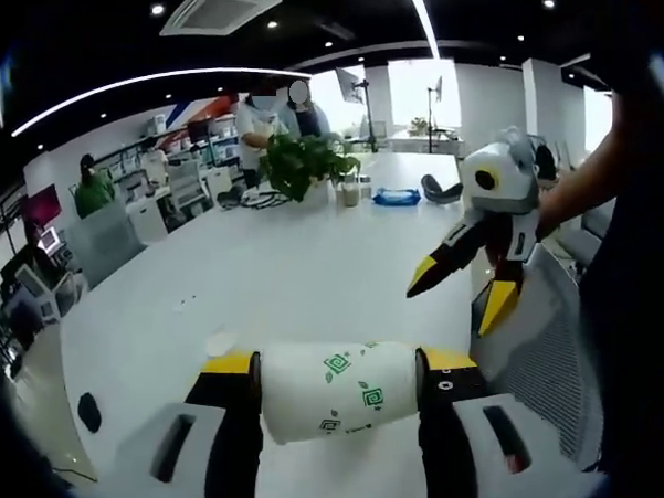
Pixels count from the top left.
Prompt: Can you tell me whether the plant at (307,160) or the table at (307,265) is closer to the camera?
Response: the table

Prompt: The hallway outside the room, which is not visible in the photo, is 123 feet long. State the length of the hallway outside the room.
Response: 123 feet

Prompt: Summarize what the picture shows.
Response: A gripper with yellow-tipped jaws holds a white printed roll over a large white table, with a second gripper on the right and people, a leafy plant and desks in the background.

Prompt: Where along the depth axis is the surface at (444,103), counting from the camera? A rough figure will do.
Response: 409 cm

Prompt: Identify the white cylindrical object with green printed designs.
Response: It looks like a roll of paper in a white wrapper with green square and leaf designs.

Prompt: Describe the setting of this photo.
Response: It is an indoor office or workspace with a dark ceiling and bright strip lights.

